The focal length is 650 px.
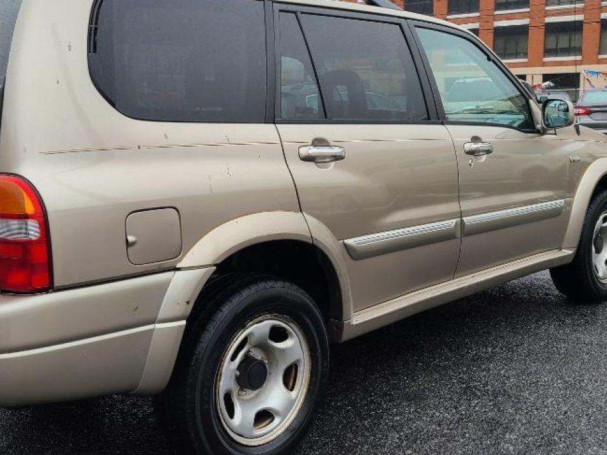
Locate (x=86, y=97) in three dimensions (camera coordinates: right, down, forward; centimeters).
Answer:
(-71, -43, 206)

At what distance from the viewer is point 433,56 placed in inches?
140

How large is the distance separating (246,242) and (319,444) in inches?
38.5

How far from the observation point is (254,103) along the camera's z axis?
257 centimetres

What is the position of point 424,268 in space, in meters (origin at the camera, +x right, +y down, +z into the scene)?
(0.59, 0.19, 3.30)

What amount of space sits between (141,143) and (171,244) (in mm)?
354

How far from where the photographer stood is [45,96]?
1990mm

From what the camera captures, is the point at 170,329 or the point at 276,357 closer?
the point at 170,329

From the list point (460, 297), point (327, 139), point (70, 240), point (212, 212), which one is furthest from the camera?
point (460, 297)

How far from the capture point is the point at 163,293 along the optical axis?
217cm

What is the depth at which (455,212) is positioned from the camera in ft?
11.2

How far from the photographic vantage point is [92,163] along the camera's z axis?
2.02m

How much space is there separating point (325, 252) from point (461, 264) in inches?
43.7

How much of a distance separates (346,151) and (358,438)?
121 cm

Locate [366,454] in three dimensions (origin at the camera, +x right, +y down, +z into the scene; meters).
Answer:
(0.24, 0.90, 2.70)

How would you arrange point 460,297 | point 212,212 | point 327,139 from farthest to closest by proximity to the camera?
point 460,297
point 327,139
point 212,212

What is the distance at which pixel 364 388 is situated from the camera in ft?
10.9

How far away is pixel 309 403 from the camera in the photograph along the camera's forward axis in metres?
2.70

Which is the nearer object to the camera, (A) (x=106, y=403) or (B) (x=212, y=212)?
(B) (x=212, y=212)

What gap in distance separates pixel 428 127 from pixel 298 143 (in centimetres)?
94

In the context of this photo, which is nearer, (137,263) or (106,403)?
(137,263)

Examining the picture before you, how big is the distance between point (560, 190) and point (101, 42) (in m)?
3.06

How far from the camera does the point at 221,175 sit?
7.66ft
